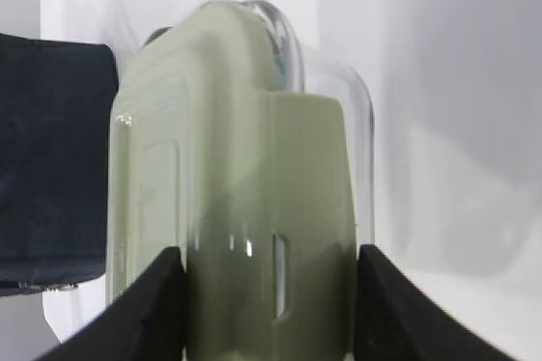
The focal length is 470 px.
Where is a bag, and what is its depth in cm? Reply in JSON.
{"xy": [29, 156], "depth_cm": 40.7}
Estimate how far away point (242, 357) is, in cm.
10.3
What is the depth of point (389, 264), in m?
0.10
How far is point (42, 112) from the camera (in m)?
0.43
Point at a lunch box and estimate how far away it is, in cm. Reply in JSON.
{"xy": [231, 156], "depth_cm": 10.6}
